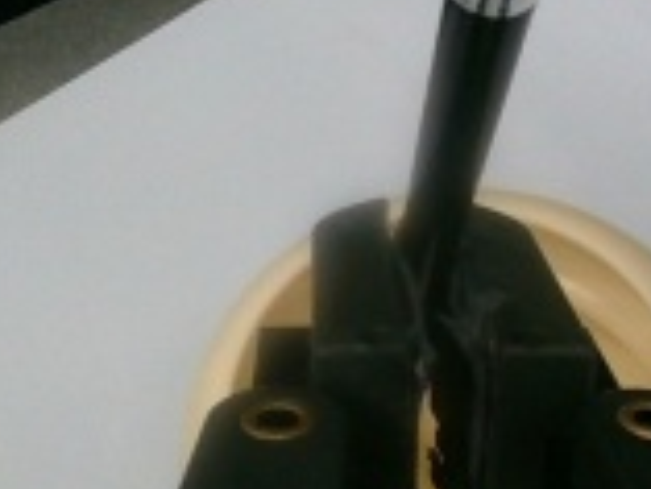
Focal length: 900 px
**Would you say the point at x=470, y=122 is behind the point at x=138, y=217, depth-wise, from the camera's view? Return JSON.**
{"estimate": false}

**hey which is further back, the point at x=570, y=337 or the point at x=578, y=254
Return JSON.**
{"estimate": "point at x=578, y=254"}

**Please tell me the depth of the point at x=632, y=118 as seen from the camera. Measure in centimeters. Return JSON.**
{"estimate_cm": 30.2}

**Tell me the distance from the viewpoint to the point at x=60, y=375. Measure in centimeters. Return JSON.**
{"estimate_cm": 29.4}

